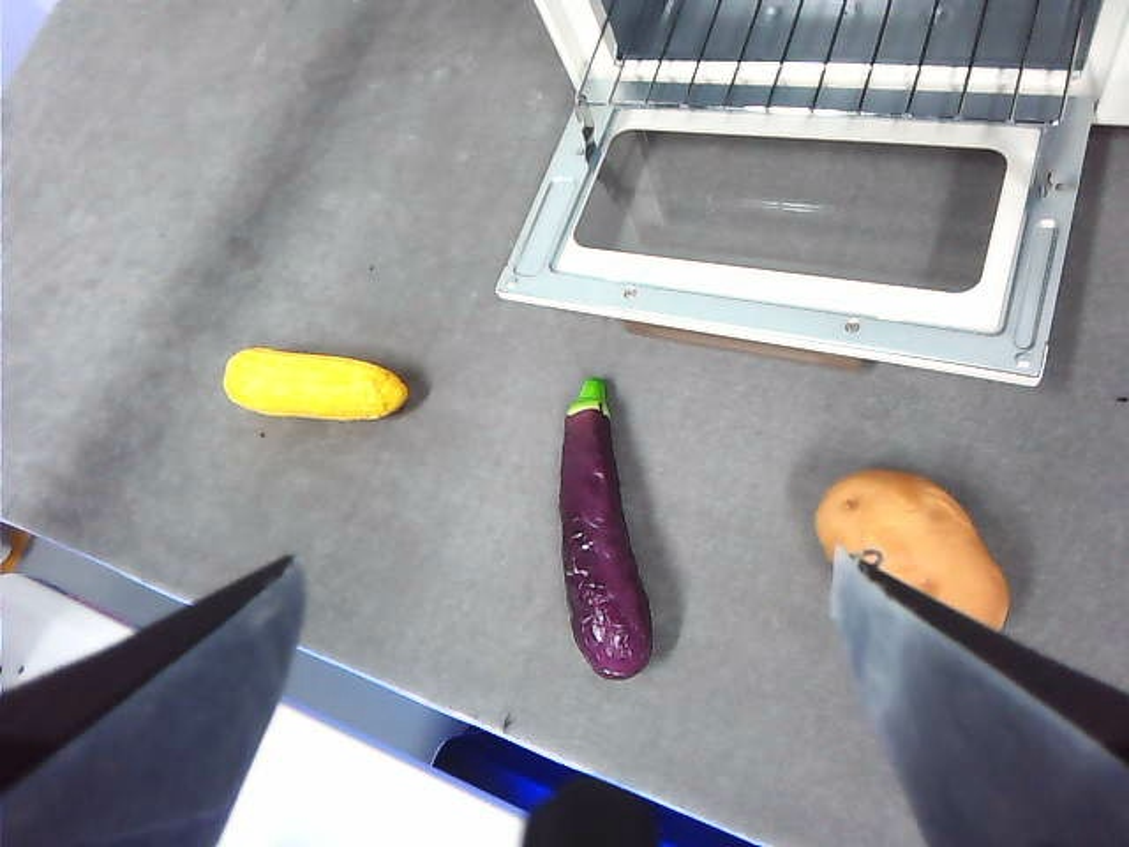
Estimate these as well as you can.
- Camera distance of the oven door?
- Depth: 47.8 cm.
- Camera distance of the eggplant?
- Depth: 40.7 cm.
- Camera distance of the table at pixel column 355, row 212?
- Depth: 59.4 cm.
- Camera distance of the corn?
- Depth: 49.5 cm.
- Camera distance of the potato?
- Depth: 34.1 cm.
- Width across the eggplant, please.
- Looks like 3.5 cm.
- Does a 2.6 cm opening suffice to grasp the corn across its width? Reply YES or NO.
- NO
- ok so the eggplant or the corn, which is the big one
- Looks like the eggplant.
